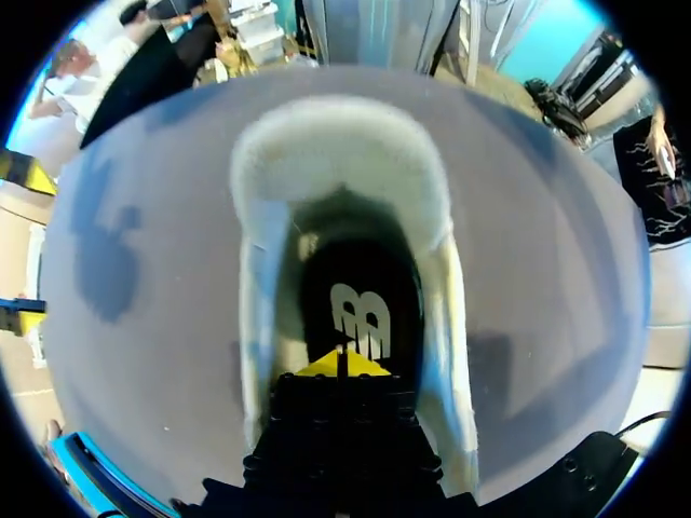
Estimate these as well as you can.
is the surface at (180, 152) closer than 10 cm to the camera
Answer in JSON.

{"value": false}

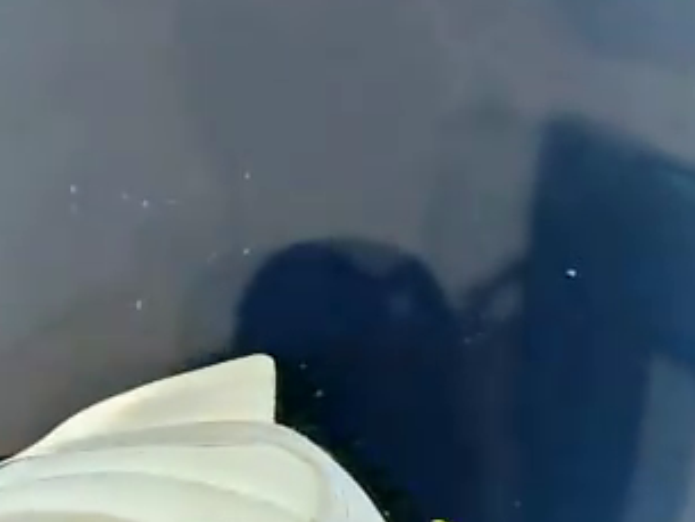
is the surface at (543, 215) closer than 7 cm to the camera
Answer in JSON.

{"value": false}

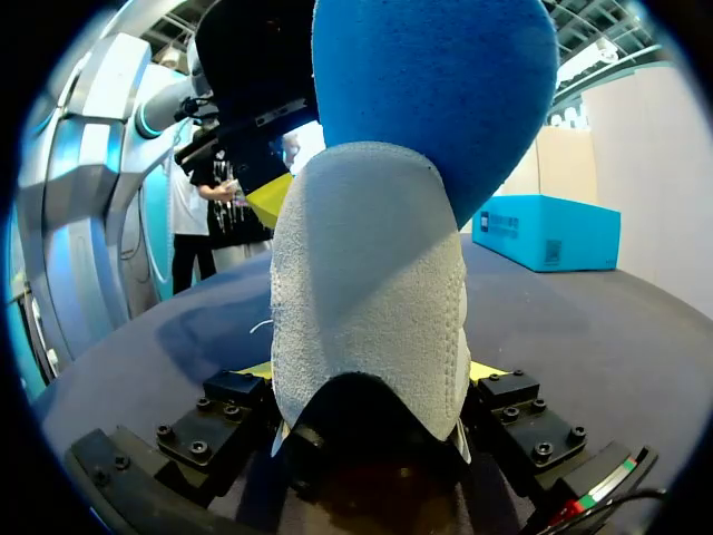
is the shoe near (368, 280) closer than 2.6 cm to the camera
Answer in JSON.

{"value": false}

